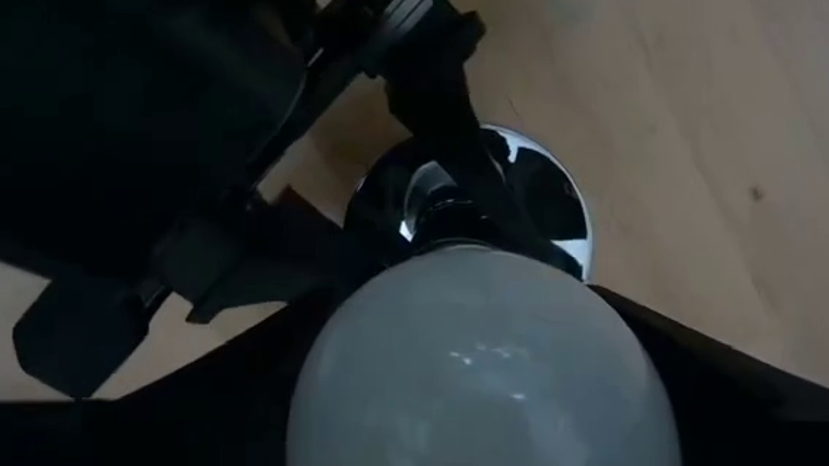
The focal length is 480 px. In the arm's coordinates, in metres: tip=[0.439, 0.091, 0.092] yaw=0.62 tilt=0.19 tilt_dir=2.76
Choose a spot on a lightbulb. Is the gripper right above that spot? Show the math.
Lightbulb: at (483, 355)
Where the gripper would land: (459, 299)
Offset right in the image ≈ 0.003 m
Offset up in the image ≈ 0.010 m (as if seen from straight overhead; perspective puts the point's pixel below the landing spot)
Image right, in the arm's axes = (cos(yaw), sin(yaw)) = (cos(0.62), sin(0.62)) = (0.814, 0.581)
Image up, in the arm's axes = (-sin(yaw), cos(yaw)) = (-0.581, 0.814)
Move = offset right * image right + offset up * image up = 0.003 * (0.814, 0.581) + 0.010 * (-0.581, 0.814) = (-0.003, 0.010) m
Target = tip + move = (0.439, 0.091) + (-0.003, 0.010) = (0.436, 0.101) m
Distance to move = sqrt((-0.003)^2 + 0.010^2) = 0.010 m
Lined up (within 0.02 m)? 0.010 < 0.02, so yes
